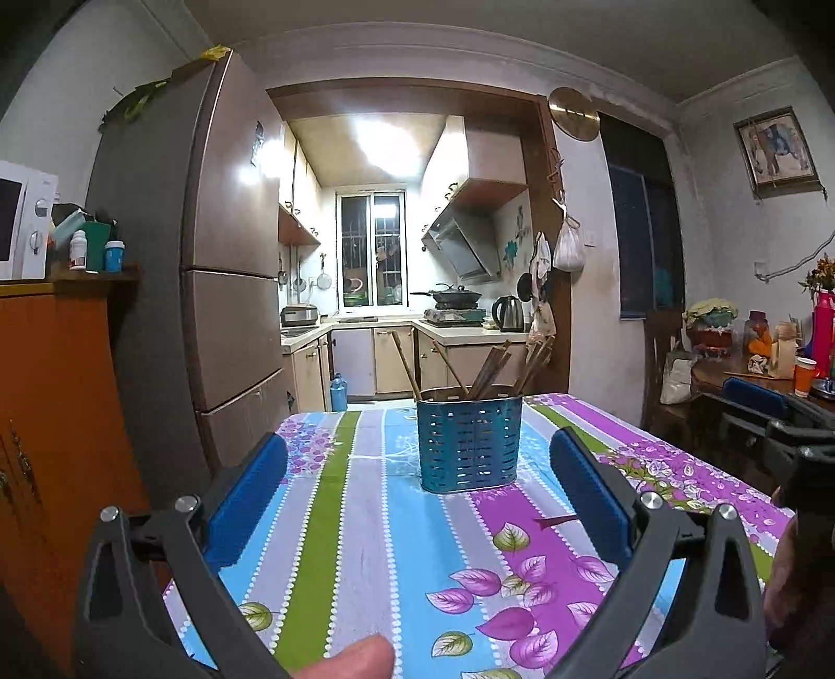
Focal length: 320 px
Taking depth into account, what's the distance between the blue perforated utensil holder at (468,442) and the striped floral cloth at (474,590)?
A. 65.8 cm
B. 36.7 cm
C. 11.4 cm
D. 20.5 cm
D
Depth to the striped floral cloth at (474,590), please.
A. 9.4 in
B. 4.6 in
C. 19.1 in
A
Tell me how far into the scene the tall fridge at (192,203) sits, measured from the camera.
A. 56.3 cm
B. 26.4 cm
A
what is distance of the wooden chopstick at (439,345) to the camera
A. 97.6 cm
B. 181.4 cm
B
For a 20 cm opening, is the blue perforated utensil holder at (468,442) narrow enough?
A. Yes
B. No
A
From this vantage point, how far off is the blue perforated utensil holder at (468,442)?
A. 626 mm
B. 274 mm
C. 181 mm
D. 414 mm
D
